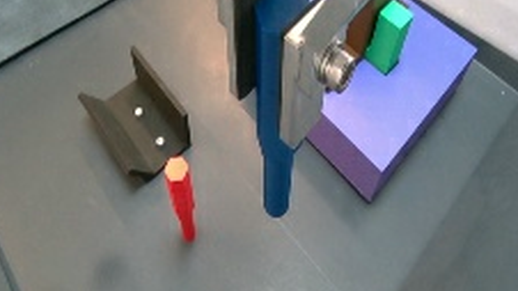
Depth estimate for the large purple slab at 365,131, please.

Around 16.5 inches.

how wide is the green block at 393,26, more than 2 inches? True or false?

False.

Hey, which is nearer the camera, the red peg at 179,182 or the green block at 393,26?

It's the red peg.

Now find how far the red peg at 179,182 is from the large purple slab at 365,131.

8.8 inches or so.

